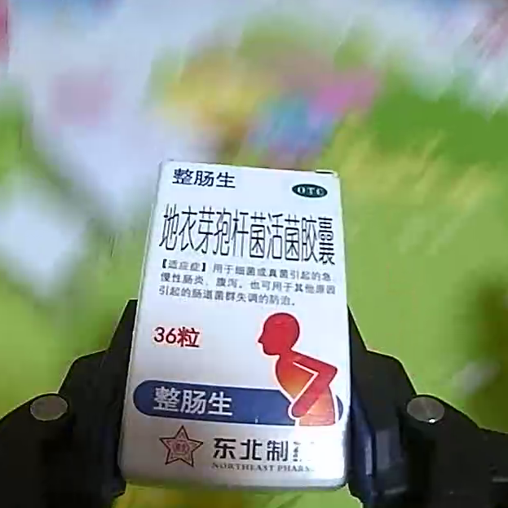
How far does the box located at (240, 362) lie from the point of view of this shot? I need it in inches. Roughly 3.4 inches
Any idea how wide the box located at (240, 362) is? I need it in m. Roughly 0.040 metres
